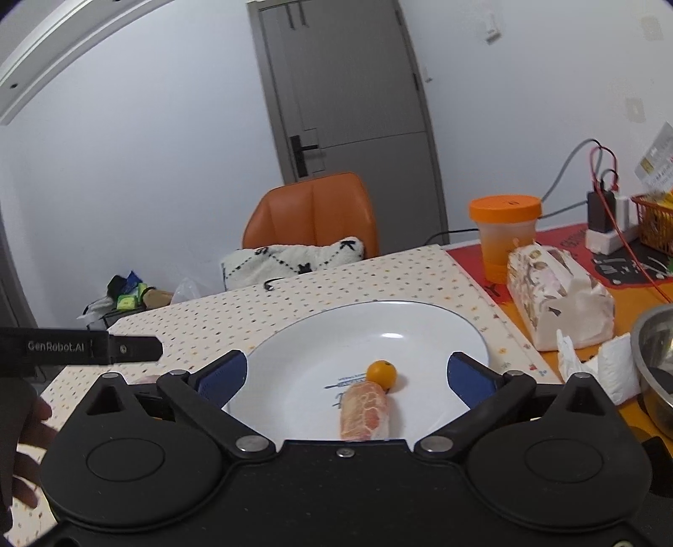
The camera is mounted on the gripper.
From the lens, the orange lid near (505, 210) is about 33.9 cm away.
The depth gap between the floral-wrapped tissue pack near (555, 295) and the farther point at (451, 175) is 132.9 cm.
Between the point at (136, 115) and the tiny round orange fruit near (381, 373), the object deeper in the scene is the point at (136, 115).
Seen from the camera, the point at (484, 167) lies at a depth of 118.1 cm.
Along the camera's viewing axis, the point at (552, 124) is 68.0 cm out.
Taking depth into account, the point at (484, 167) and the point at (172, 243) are 177.0 cm apart.
